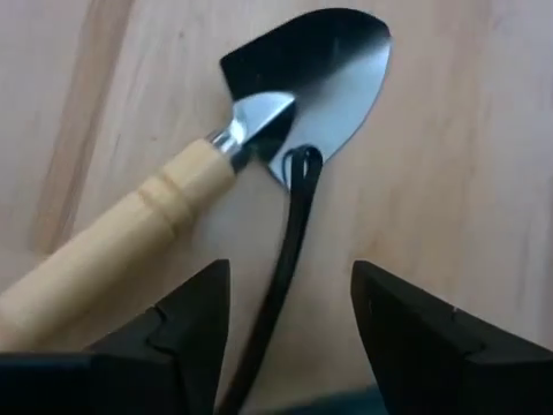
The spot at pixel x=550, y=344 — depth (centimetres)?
approx. 17.0cm
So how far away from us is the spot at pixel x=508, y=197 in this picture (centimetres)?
approx. 16.7cm
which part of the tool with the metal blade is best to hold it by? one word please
handle
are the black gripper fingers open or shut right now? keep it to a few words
open, with a gap between
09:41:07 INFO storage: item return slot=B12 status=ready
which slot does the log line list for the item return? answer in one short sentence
the return slot is B12.
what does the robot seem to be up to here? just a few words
picking up a small trowel
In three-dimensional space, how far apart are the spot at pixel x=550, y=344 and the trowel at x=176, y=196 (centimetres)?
approx. 17.5cm
